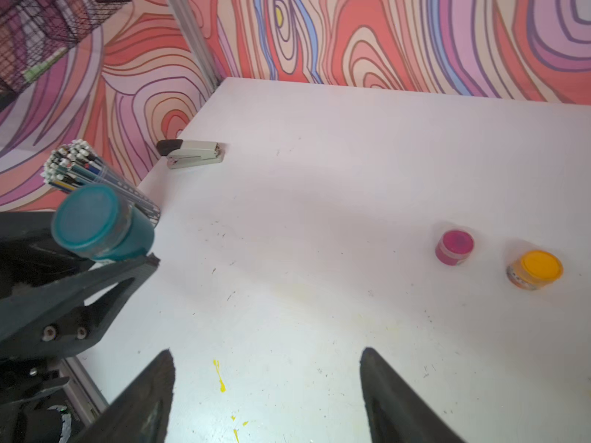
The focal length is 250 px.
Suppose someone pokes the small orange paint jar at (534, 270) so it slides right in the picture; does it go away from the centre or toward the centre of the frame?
away from the centre
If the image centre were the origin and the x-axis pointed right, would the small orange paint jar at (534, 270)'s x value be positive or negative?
positive
